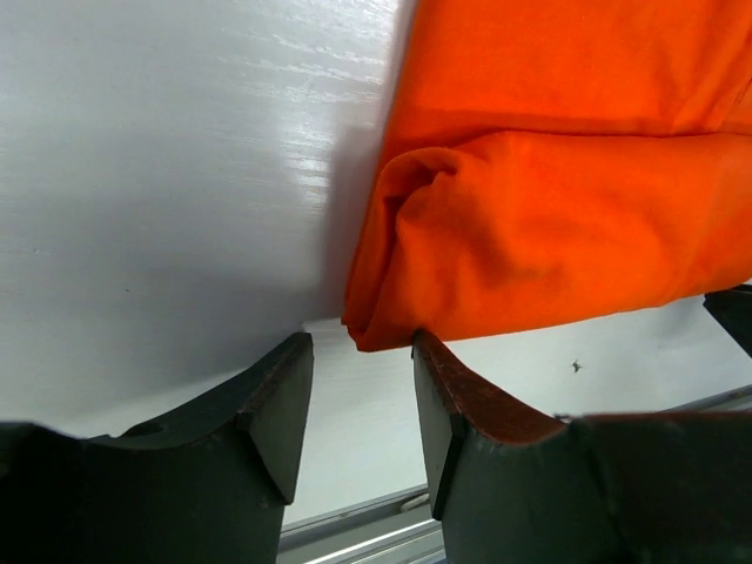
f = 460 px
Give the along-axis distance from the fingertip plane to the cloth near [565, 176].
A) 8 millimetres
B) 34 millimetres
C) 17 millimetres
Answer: B
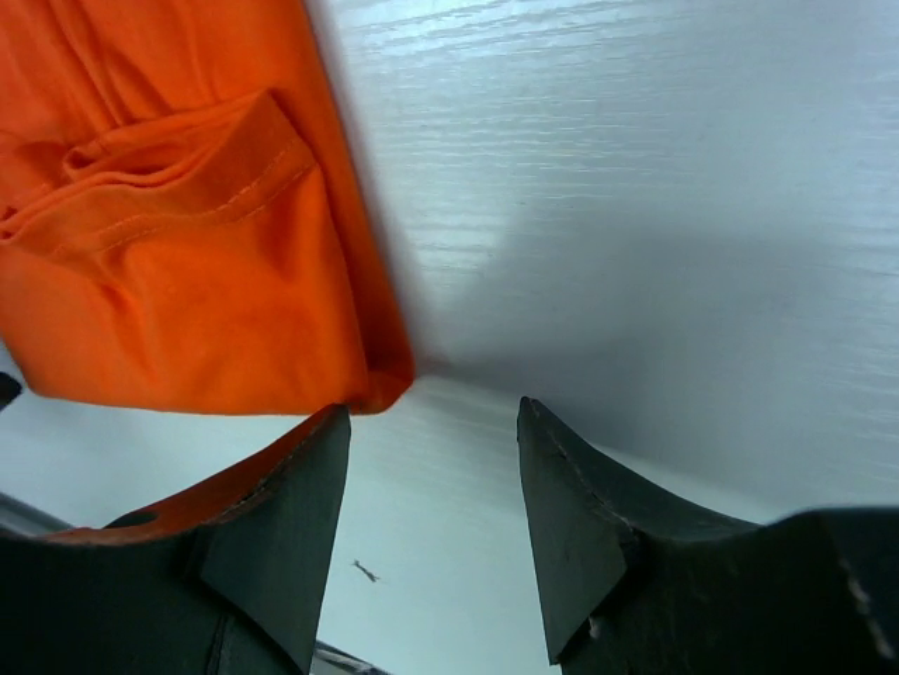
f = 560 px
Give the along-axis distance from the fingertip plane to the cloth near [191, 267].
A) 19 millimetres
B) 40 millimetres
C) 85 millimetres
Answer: B
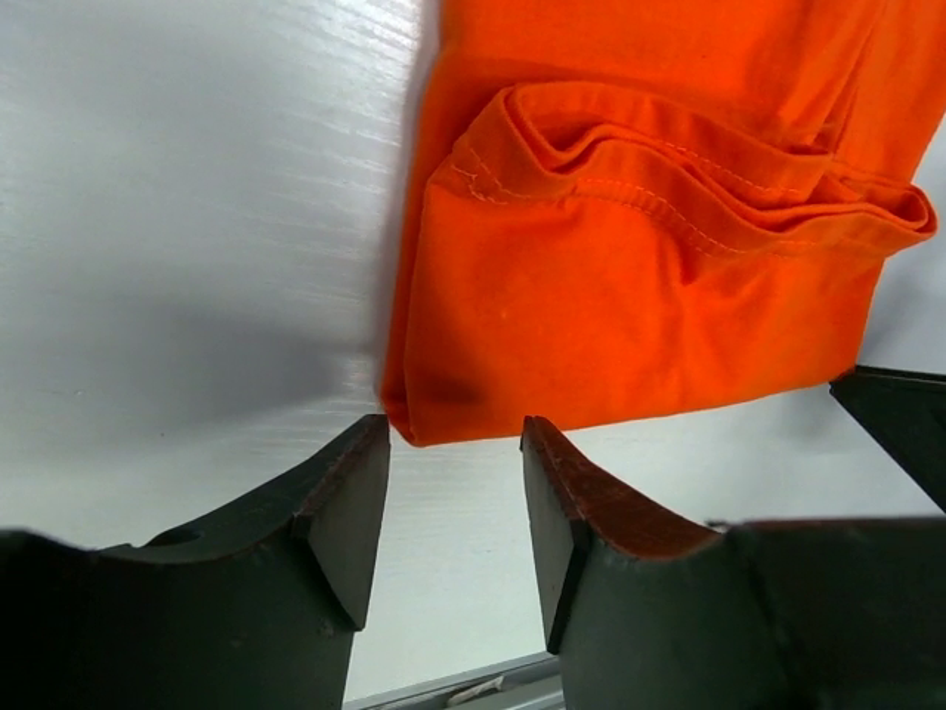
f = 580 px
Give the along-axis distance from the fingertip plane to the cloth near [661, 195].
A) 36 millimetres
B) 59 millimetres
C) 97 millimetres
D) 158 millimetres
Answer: B
